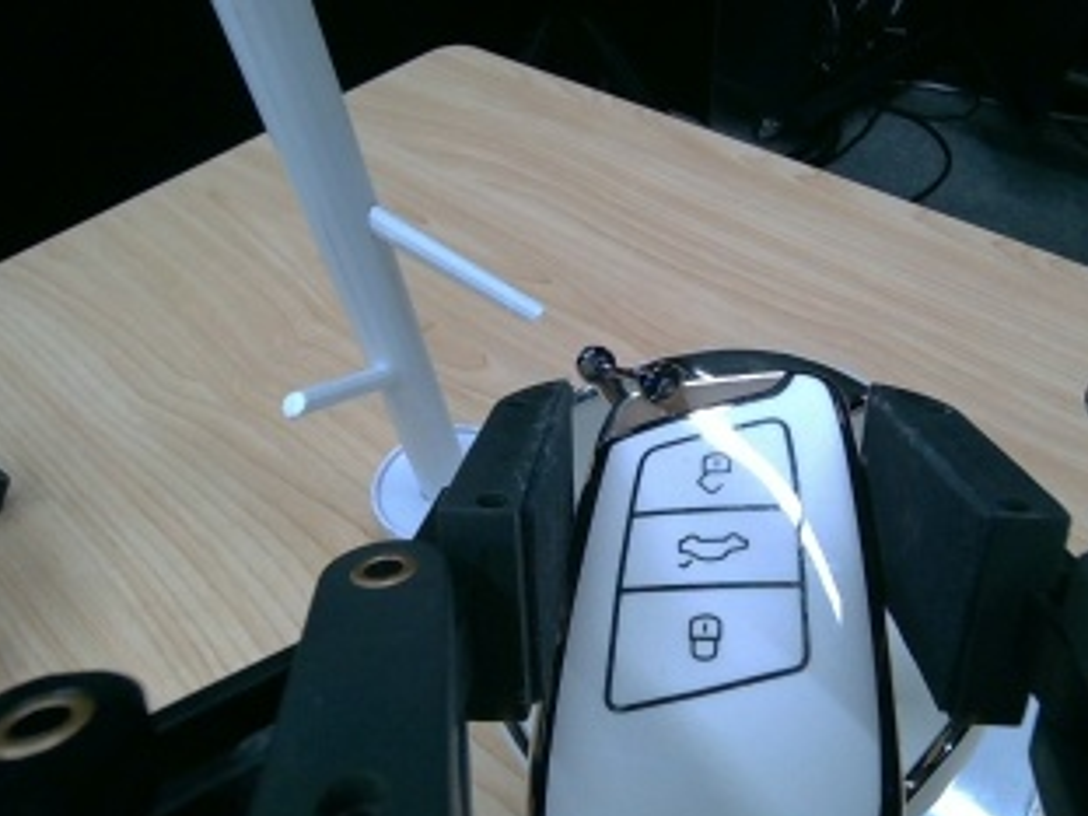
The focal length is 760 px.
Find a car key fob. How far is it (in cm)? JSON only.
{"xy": [715, 726], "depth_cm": 8.2}
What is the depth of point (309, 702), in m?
0.055
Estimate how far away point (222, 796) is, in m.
0.063
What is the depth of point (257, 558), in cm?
29.9
